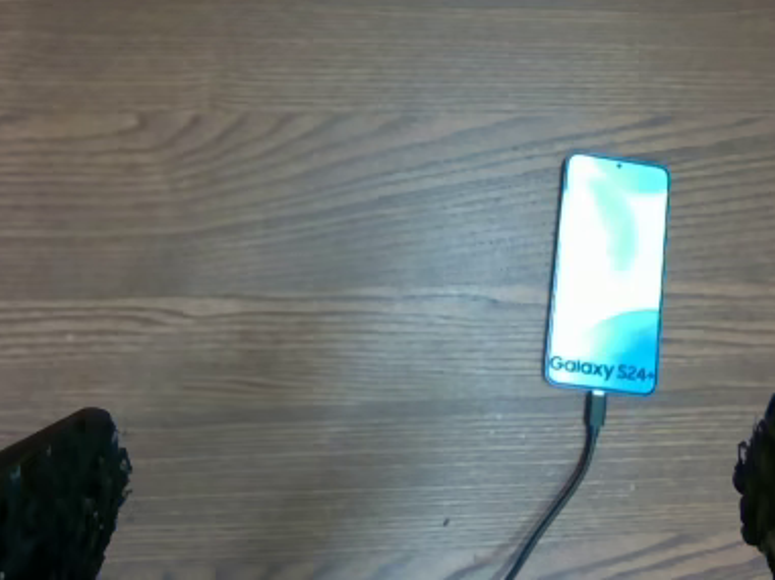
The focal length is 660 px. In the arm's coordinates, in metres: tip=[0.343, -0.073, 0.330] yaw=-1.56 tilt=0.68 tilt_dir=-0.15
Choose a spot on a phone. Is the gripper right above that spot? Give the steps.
Phone: at (609, 271)
Going straight down, the gripper lands at: (374, 379)
Gap right in the image ≈ 0.155 m
Gap up in the image ≈ 0.071 m
Image right, in the arm's axes = (cos(yaw), sin(yaw)) = (cos(-1.56), sin(-1.56)) = (0.011, -1.000)
Image up, in the arm's axes = (-sin(yaw), cos(yaw)) = (1.000, 0.011)
Move = gap right × image right + gap up × image up = 0.155 × (0.011, -1.000) + 0.071 × (1.000, 0.011) = (0.073, -0.154) m
New position = tip + move = (0.343, -0.073) + (0.073, -0.154) = (0.416, -0.227) m
Length of the move = √(0.073² + (-0.154)²) = 0.170 m
Lined up (within 0.02 m)? 0.170 ≥ 0.02, so no
